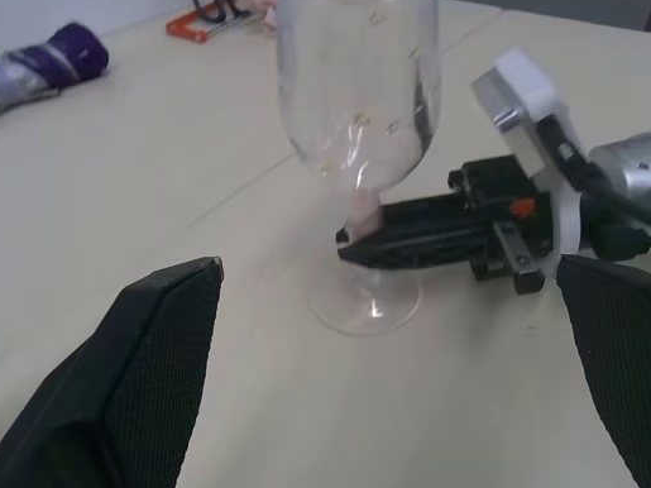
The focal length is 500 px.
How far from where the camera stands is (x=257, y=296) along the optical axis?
292 millimetres

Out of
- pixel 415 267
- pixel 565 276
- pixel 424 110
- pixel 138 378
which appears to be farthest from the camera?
pixel 415 267

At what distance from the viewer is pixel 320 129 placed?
20.6cm

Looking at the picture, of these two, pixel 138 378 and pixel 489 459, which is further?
pixel 489 459

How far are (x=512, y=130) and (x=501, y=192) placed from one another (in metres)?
0.04

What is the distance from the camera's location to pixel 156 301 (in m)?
0.08

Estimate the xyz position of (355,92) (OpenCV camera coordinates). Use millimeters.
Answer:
(12, -59, 193)

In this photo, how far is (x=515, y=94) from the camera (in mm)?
194

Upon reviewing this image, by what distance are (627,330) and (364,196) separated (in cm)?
16.3

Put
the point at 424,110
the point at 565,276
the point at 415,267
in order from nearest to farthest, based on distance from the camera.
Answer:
the point at 565,276
the point at 424,110
the point at 415,267

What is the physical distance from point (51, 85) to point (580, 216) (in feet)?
1.62

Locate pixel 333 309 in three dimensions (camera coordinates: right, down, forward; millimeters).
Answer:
(5, 36, 282)

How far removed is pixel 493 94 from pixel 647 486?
167mm

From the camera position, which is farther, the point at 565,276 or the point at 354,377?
the point at 354,377

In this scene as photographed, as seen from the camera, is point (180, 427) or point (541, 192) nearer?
point (180, 427)

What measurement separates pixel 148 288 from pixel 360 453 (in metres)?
0.17

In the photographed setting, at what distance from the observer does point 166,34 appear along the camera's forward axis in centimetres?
62.8

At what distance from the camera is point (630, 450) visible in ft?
0.26

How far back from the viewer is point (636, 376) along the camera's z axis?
76mm

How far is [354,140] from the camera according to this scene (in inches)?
8.06

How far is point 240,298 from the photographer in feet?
0.95

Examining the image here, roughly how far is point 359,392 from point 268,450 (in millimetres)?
50

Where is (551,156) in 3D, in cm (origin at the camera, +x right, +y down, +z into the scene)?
(9.0, -3.5, 19.3)
